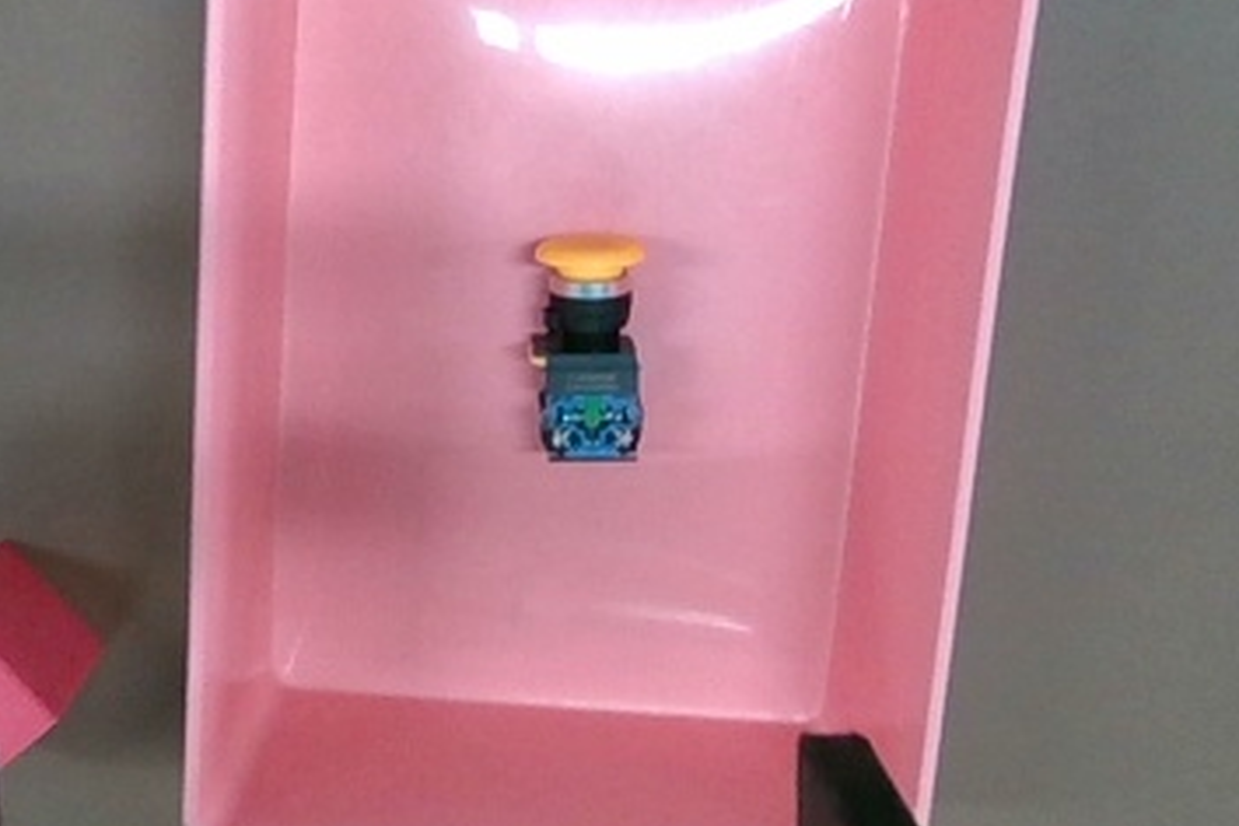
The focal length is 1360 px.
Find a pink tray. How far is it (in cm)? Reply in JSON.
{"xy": [491, 663], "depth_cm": 53.2}
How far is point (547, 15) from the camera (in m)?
0.487
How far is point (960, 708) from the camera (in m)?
0.529
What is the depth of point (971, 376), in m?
0.415
